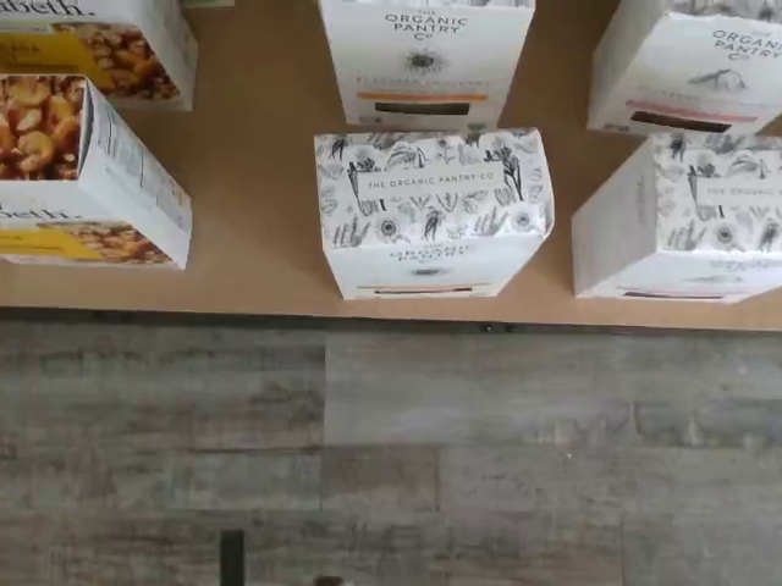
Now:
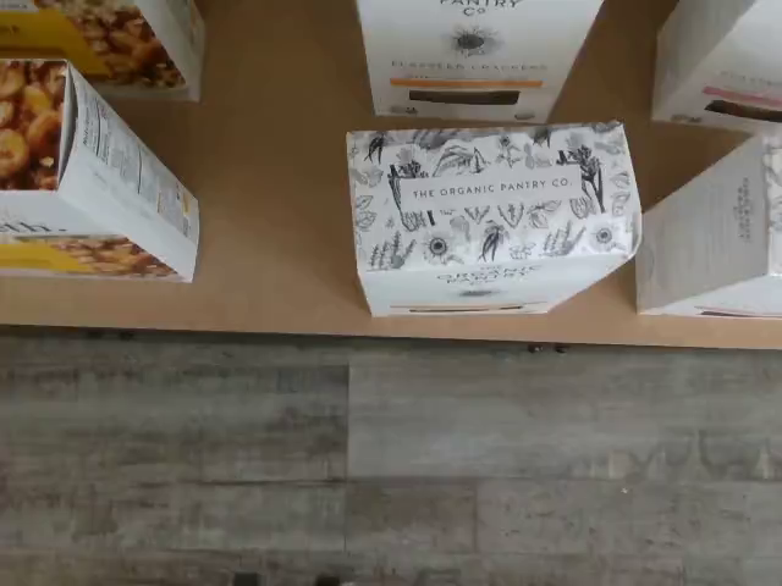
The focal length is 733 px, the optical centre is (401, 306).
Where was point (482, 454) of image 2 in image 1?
[443, 424]
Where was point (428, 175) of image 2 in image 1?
[380, 169]
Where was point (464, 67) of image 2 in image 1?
[420, 83]
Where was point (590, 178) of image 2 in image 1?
[511, 173]
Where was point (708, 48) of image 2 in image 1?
[624, 66]
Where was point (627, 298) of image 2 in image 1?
[567, 284]
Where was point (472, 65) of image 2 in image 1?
[426, 81]
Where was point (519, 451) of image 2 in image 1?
[476, 421]
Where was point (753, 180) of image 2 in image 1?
[647, 174]
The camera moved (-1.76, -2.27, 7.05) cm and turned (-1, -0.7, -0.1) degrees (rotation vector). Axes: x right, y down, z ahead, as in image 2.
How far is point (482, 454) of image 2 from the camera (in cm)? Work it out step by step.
Match in image 1: (443, 424)
Lens distortion: small
With the camera's turn undone = (443, 424) rotated by (1, 0.7, 0.1) degrees = (452, 411)
Shift in y = 411 − 454 = -43 px
Pixels from centre = 411 − 306 = 105 px
Depth = (focal length × move down − pixels from centre × move ahead) / shift = (733 × (-2.27) − 105 × 7.05) / (-43) = (-1663.91 − 740.25) / (-43) = -2404.16 / (-43) = 55.9 cm
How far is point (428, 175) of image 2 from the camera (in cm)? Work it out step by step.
Match in image 1: (380, 169)
Lens distortion: small
With the camera's turn undone = (380, 169) rotated by (1, 0.7, 0.1) degrees = (389, 156)
Shift in x = 389 − 428 = -39 px
Pixels from centre = 389 − 401 = -12 px
Depth = (focal length × move right − pixels from centre × move ahead) / shift = (733 × (-1.76) − (-12) × 7.05) / (-39) = (-1290.08 − (-84.6)) / (-39) = -1205.48 / (-39) = 30.9 cm
